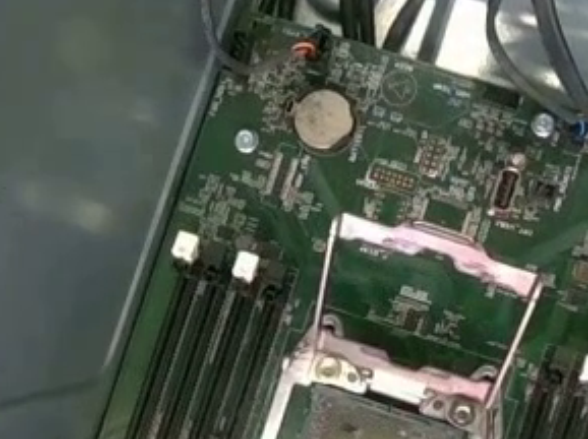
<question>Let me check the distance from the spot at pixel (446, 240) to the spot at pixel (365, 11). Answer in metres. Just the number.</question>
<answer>0.089</answer>
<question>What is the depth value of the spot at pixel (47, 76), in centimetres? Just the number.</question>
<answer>17.9</answer>
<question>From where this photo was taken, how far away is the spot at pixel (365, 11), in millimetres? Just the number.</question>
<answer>291</answer>
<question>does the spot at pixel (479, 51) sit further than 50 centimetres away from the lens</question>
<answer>No.</answer>
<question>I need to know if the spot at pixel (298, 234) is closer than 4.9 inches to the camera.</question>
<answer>No.</answer>
